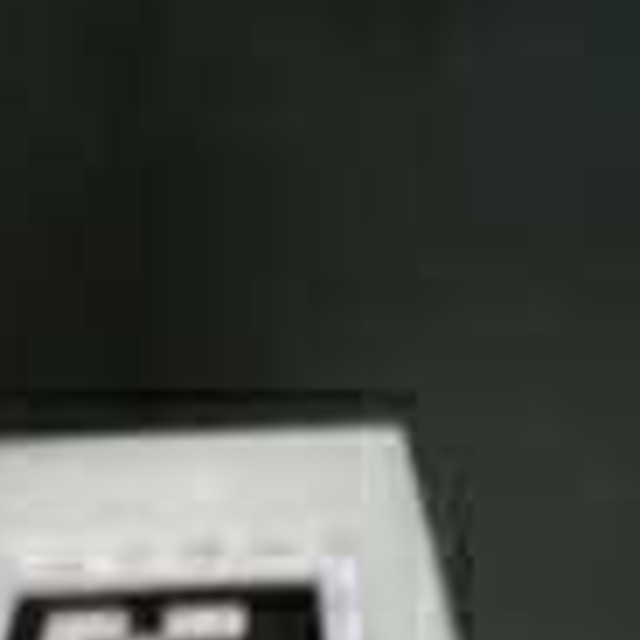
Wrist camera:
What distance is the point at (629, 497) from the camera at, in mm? 146
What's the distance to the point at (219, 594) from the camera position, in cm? 7.2
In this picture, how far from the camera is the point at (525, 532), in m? 0.145
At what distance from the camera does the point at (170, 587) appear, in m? 0.073
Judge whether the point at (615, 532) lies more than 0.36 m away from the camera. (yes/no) no
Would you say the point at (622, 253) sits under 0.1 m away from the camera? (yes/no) no
